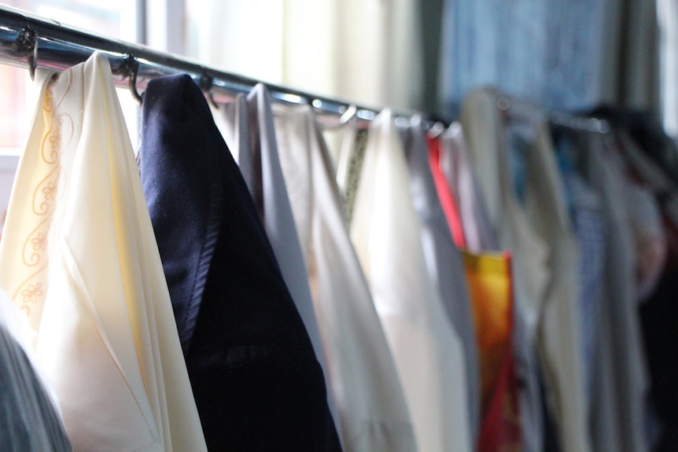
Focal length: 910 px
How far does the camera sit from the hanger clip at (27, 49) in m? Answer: approximately 0.88 metres
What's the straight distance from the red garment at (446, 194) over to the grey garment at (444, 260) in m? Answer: approximately 0.19 metres
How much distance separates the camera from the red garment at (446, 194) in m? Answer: approximately 1.47 metres
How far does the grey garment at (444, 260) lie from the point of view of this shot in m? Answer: approximately 1.31 metres
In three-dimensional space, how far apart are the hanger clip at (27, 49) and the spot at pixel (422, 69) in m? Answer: approximately 1.10 metres
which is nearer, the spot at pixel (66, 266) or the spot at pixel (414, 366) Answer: the spot at pixel (66, 266)
